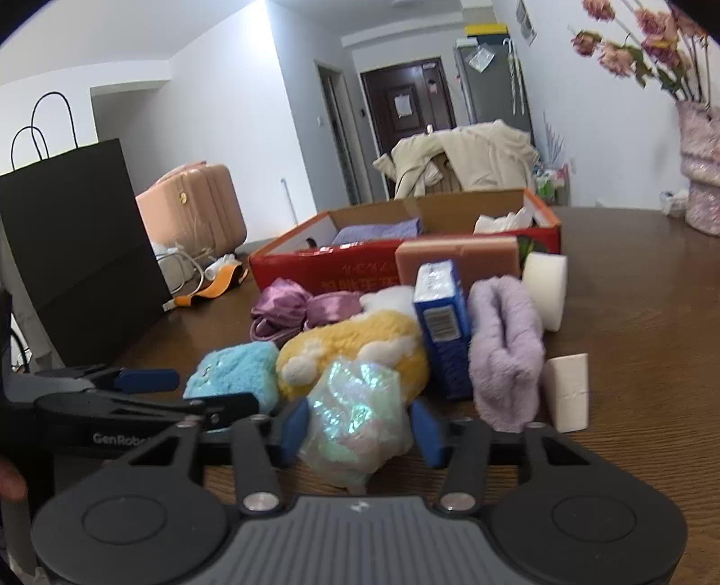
right or left: where does the purple towel near (348, 234) have to go to get to the lilac fluffy cloth near (506, 346)?

right

Does the blue carton near (441, 307) have a width larger than 3 inches? Return a boolean.

false

To reach the purple towel near (348, 234), which is stationary, would the blue carton near (441, 307) move closer to the camera or farther from the camera?

farther

The purple towel near (348, 234) stays put while the lilac fluffy cloth near (506, 346) is moved to it. Is that move closer to the camera or farther from the camera?

farther

With respect to the image's vertical axis, is the purple towel near (348, 234) displaced down or up from the lilac fluffy cloth near (506, 346)?

up

